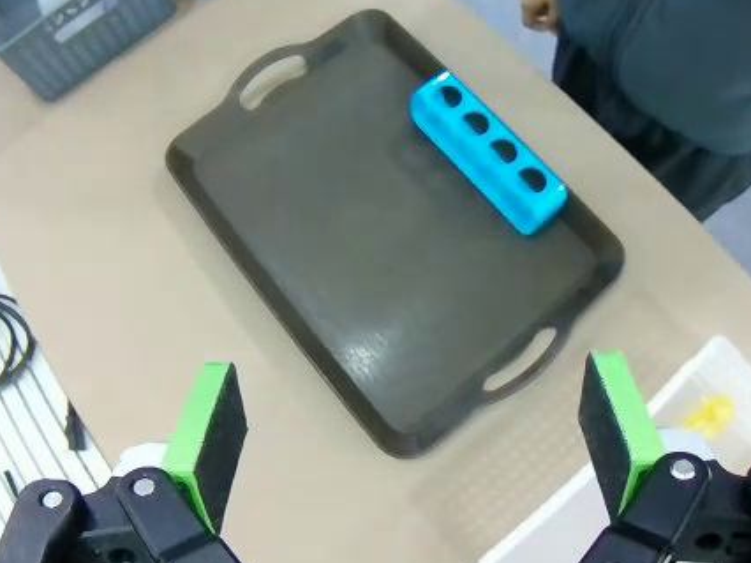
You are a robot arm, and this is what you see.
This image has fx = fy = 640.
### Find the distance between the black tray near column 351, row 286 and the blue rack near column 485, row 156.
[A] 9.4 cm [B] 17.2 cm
B

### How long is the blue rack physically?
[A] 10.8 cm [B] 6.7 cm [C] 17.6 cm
C

